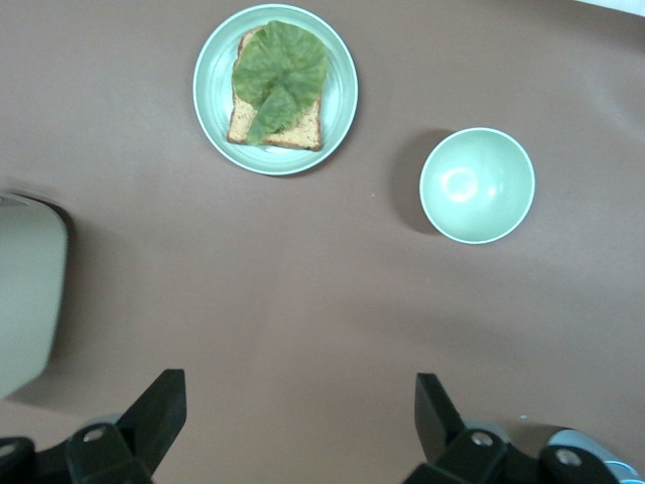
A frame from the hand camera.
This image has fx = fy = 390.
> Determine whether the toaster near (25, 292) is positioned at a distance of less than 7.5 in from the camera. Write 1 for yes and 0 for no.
0
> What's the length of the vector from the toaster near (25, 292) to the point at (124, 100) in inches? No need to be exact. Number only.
10
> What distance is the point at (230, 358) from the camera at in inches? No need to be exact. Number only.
21
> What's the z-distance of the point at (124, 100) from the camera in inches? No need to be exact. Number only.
19
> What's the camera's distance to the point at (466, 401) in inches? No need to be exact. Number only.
22
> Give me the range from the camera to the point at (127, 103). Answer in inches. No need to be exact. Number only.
19
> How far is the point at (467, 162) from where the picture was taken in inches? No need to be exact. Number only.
19
